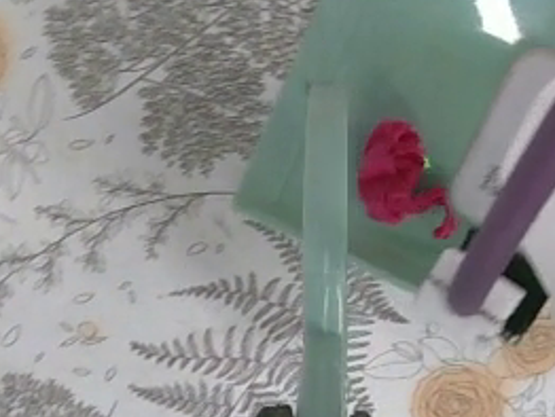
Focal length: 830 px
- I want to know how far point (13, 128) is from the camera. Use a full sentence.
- The z-distance from the camera to point (13, 128) is 325 mm.
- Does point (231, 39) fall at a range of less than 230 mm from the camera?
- no
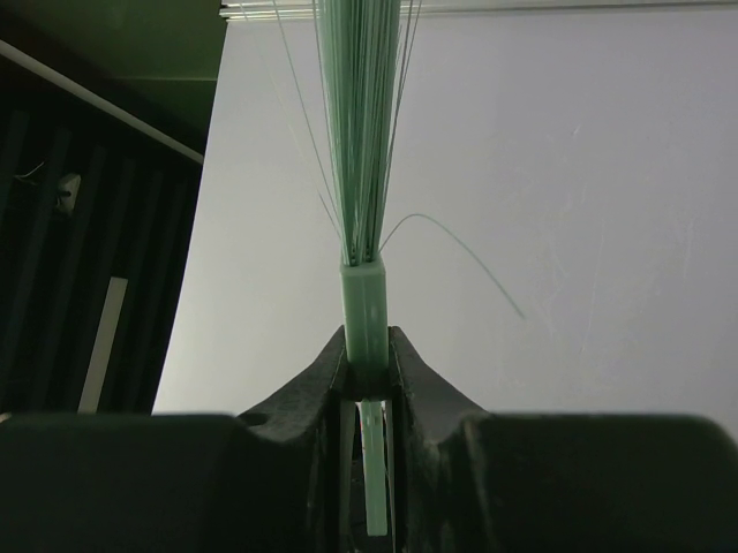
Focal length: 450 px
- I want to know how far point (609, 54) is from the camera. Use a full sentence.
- The z-distance from the camera to point (609, 54) is 627 mm.
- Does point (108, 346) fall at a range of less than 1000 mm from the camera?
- no
